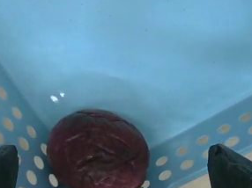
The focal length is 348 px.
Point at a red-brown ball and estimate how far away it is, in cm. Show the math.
Pixel: (98, 154)
Edges: (50, 131), (145, 178)
Span in the image = √((145 − 50)² + (178 − 131)²) = 106 px
Actual span ≈ 5.9 cm
Depth = focal length × actual span ÷ span in the image = 348 × 5.9 ÷ 106 = 19.4 cm
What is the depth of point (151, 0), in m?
0.20
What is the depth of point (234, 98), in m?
0.23
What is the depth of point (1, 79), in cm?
21.3
